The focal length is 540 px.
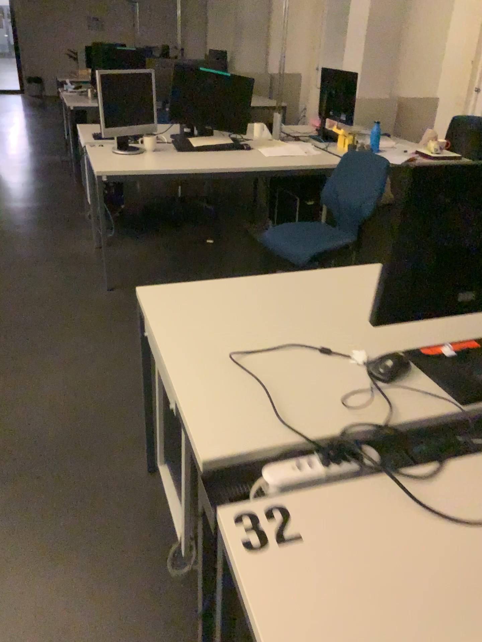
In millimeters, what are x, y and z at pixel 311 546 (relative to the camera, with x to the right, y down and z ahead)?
(110, 359, 826)

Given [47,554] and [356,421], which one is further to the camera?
[47,554]

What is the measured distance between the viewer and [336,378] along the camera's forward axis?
1.25 metres

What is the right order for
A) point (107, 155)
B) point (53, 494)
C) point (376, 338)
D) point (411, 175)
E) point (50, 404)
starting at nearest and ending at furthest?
1. point (411, 175)
2. point (376, 338)
3. point (53, 494)
4. point (50, 404)
5. point (107, 155)

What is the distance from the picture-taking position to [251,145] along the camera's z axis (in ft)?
12.4

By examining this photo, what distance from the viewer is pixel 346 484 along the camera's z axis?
37.2 inches

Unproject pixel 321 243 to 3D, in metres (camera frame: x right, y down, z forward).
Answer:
(0.46, -0.40, 3.02)

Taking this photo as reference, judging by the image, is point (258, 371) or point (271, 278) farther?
point (271, 278)

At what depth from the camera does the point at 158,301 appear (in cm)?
157

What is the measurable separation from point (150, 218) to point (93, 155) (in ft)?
3.82

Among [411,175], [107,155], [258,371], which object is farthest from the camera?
[107,155]

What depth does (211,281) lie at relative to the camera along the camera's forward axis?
5.67 ft

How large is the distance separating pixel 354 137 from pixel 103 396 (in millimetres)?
2860

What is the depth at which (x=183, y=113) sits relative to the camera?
11.8 ft

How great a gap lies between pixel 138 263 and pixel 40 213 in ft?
4.81

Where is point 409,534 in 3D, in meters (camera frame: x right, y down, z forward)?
(0.27, 0.35, 0.86)

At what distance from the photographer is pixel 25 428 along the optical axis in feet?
7.07

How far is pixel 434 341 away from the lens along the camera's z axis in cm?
141

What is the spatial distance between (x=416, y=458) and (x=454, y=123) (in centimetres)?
355

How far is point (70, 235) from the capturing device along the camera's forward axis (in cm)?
419

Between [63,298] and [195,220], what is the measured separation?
1.68 meters

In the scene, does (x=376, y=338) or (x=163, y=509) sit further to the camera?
(x=163, y=509)

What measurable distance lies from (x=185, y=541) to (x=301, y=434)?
0.65 meters
